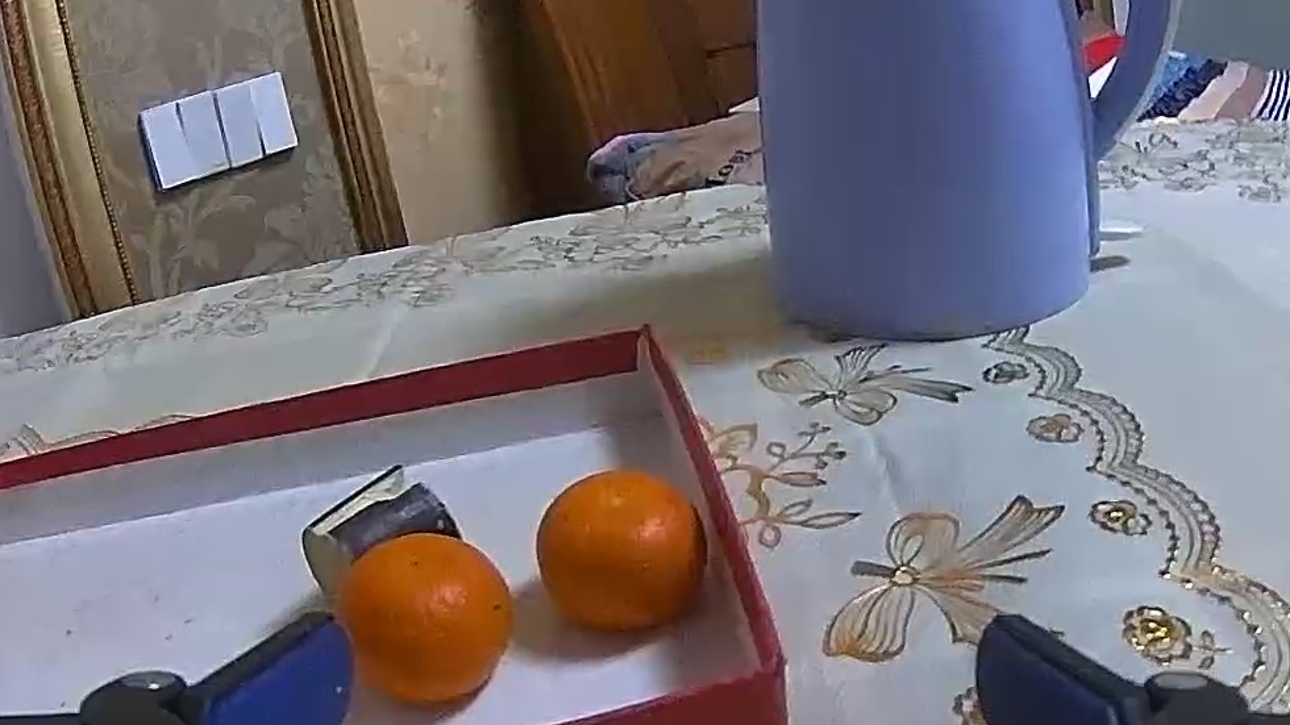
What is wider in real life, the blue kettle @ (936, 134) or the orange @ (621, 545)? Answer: The blue kettle.
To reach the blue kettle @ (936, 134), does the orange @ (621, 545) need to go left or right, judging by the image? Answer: Right.
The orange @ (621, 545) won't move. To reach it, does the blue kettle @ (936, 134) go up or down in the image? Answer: Down.
